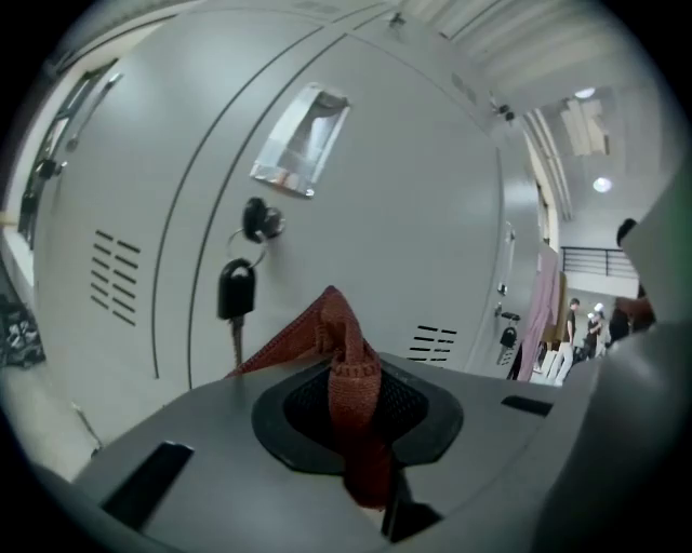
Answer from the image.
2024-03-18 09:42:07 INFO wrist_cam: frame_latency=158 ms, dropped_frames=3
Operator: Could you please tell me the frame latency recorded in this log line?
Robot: The recorded frame latency is 158 ms.
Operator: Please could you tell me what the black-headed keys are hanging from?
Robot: The locks on the locker doors
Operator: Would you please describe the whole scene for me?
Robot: A row of grey lockers with vents and black-headed keys fills most of the view, and a reddish-brown cloth is caught in the dark gripper in the foreground. On the right, a pink garment or cloth hangs by the lockers, and several people stand farther back in a bright room with ceiling lights. The curved, dark edges of the picture suggest a fisheye lens.
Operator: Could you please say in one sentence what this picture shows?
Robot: A wide-angle view shows grey metal lockers with keys in their locks, a reddish-brown cloth held in a gripper in front of them, and people in the background on the right.
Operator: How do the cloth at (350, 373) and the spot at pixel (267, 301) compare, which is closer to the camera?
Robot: The cloth at (350, 373)
